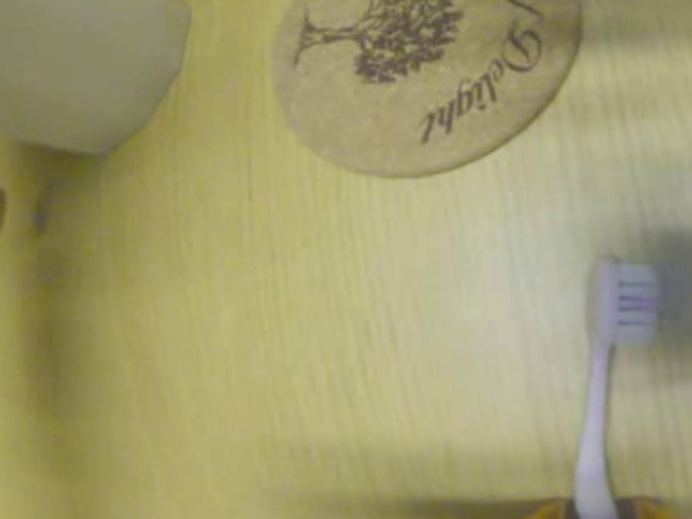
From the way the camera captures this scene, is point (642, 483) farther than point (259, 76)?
No

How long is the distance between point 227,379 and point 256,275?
1.28 inches

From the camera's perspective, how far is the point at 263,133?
6.16 inches

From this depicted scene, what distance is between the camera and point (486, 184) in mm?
129

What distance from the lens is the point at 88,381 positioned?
0.183 metres

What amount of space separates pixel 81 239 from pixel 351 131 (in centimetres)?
10.7

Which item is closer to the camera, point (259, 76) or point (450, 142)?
point (450, 142)

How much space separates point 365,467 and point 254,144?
97 millimetres

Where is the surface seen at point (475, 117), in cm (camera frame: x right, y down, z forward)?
(2.7, -3.6, 12.8)

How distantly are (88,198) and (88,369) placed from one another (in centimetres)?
6.1

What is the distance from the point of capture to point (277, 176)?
0.502ft

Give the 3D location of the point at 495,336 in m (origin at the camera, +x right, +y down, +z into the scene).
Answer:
(0.032, 0.019, 0.125)

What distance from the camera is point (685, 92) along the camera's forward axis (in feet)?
0.363

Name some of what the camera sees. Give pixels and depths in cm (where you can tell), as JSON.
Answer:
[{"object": "white cup", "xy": [35, 45]}, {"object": "round cork coaster", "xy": [426, 43], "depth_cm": 13.5}]

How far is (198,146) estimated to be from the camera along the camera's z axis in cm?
16.6

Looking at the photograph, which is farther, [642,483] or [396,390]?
[396,390]

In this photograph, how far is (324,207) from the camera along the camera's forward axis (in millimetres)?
146

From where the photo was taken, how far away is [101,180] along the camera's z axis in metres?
0.185
